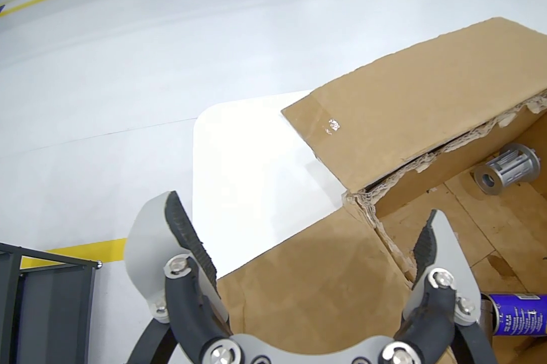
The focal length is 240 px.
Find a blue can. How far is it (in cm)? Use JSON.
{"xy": [529, 315], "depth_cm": 23.1}
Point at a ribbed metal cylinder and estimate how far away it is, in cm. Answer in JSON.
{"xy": [507, 171], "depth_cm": 28.9}
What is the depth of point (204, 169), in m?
0.351
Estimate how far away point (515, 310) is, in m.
0.233
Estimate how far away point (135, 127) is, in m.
1.246
